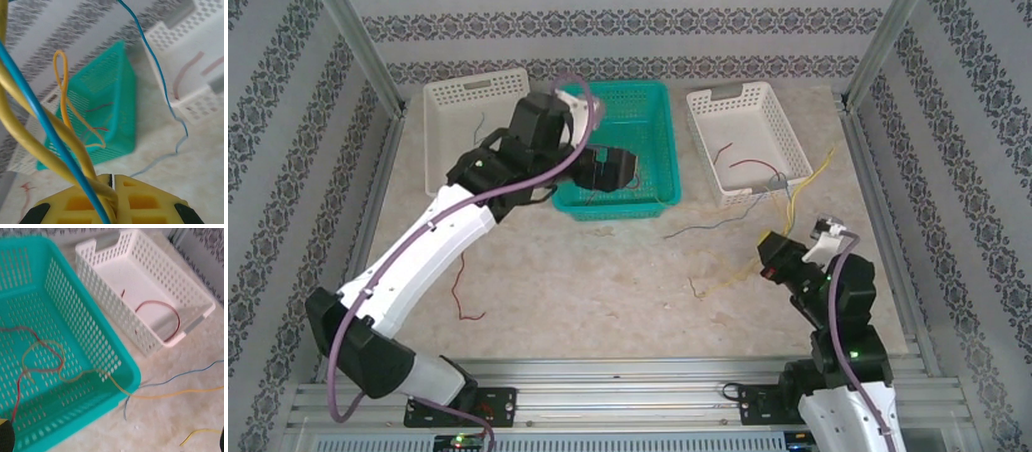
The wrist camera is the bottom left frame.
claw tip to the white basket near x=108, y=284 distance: 0.37 m
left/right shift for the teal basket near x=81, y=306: left 0.06 m
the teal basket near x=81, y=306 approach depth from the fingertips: 0.31 m
